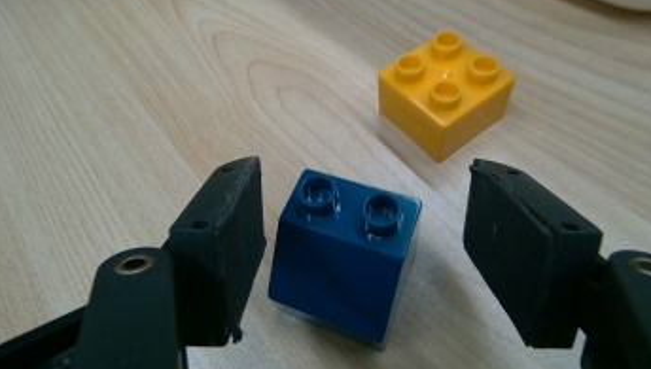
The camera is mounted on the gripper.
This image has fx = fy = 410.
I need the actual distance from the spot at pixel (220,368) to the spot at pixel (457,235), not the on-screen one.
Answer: The Euclidean distance from the spot at pixel (220,368) to the spot at pixel (457,235) measures 7.7 cm.
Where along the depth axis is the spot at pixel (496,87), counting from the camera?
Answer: The spot at pixel (496,87) is at a depth of 12.6 cm.
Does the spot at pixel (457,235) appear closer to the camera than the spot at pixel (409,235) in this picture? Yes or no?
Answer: No
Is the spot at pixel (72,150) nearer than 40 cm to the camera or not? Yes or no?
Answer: Yes
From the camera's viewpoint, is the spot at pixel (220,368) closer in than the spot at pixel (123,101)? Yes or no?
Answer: Yes
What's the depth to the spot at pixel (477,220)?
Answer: In this image, the depth of the spot at pixel (477,220) is roughly 9.3 cm.
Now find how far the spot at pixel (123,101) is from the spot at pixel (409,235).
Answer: The Euclidean distance from the spot at pixel (409,235) to the spot at pixel (123,101) measures 14.1 cm.
